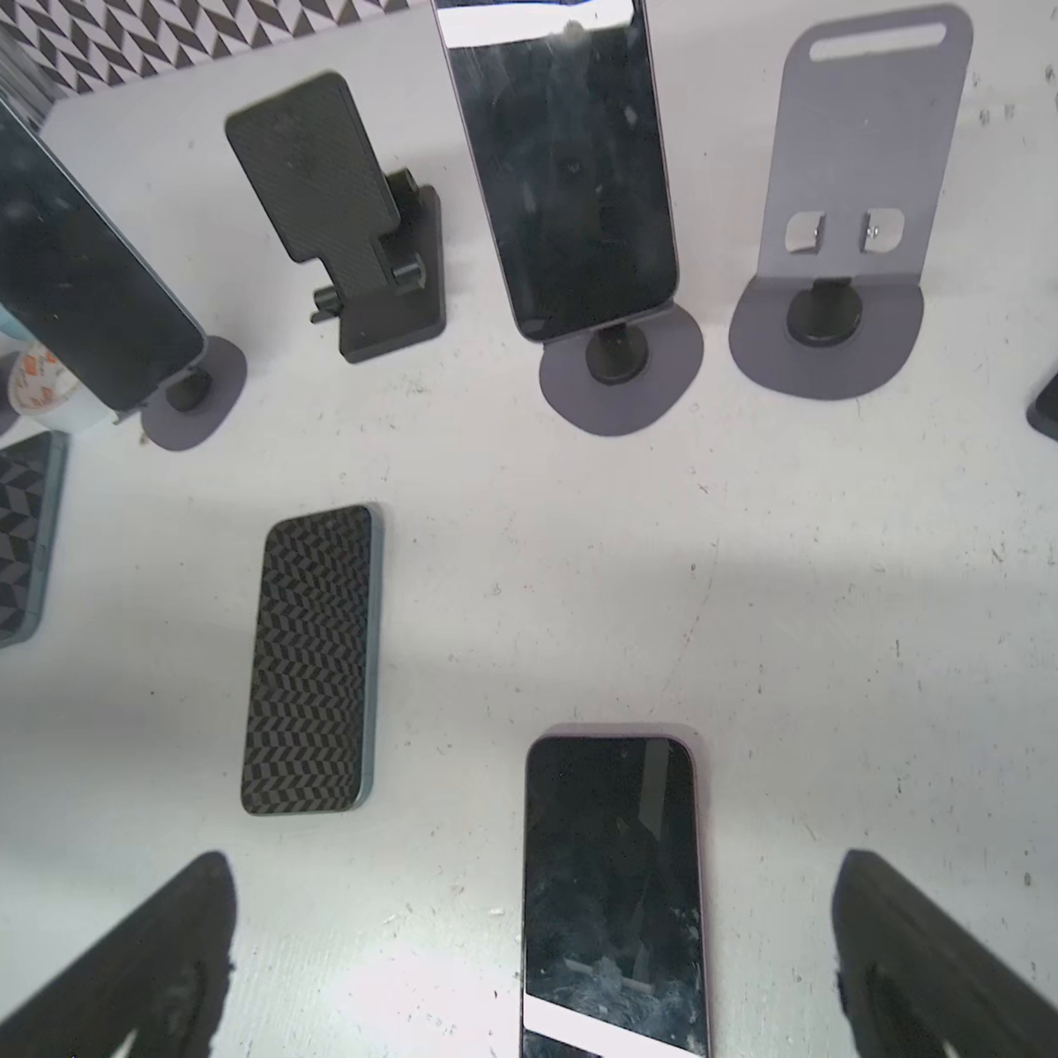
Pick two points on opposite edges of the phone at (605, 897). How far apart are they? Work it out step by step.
Actual size ~ 6.9 cm
Edge pixels: (524, 897), (700, 897)
Size in pixels = 700 - 524 = 176 px
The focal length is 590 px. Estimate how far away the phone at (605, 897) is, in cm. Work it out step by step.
Distance = focal length * actual size / size in pixels = 590 * 6.9 / 176 = 23.1 cm
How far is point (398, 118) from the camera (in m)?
0.44
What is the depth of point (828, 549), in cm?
24.8
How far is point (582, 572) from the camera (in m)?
0.28
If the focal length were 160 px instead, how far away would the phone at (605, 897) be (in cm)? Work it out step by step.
Distance = focal length * actual size / size in pixels = 160 * 6.9 / 176 = 6.3 cm
